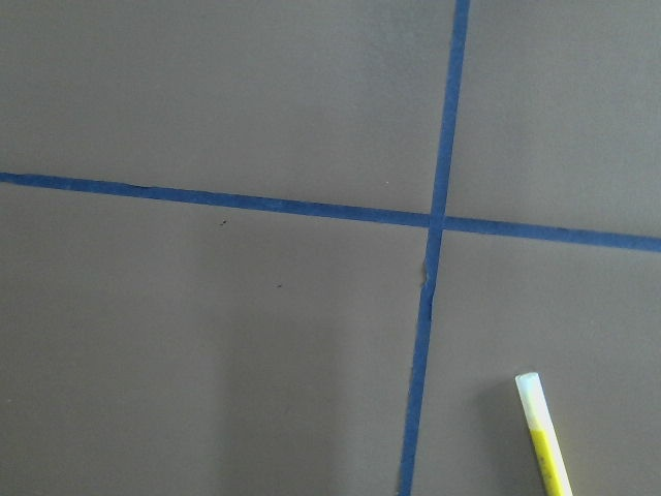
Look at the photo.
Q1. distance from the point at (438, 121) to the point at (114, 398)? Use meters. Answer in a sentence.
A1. They're about 0.324 m apart.

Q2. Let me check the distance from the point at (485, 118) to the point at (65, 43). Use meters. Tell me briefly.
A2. roughly 0.333 m

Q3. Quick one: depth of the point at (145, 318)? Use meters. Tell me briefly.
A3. 0.369 m.

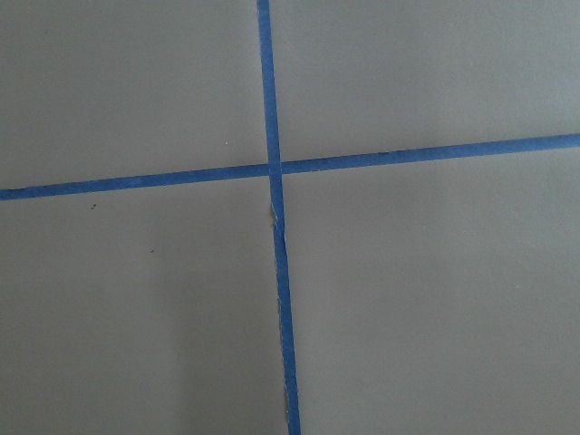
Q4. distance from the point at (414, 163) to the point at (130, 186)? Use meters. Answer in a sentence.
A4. They're about 0.237 m apart.

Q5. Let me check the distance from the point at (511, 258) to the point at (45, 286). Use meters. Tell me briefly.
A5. roughly 0.387 m

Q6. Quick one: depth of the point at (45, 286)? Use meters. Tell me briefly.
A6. 0.363 m.

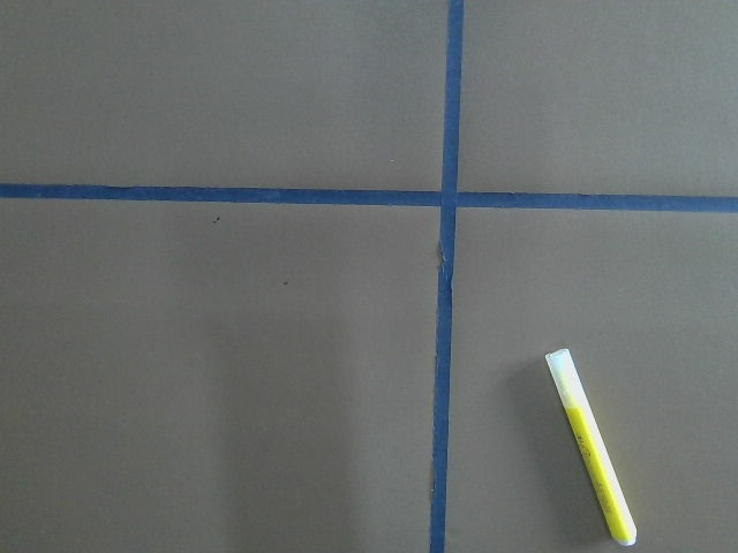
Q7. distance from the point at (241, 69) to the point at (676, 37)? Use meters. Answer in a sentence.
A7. They're about 0.290 m apart.

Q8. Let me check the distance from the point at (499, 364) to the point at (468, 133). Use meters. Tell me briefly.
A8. roughly 0.157 m

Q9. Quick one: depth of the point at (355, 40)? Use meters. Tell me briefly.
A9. 0.361 m.

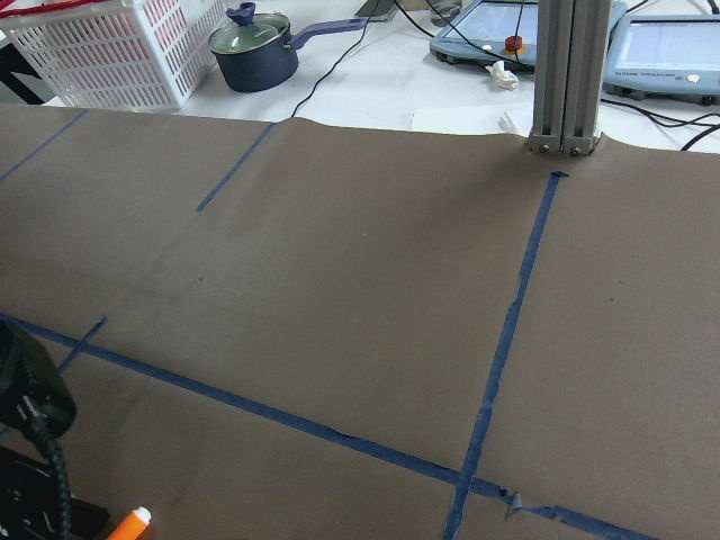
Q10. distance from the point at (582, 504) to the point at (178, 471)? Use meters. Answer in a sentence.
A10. They're about 0.299 m apart.

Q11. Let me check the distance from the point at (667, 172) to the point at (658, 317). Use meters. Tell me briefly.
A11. roughly 0.187 m

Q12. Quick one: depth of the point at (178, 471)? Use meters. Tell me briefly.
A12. 0.414 m.

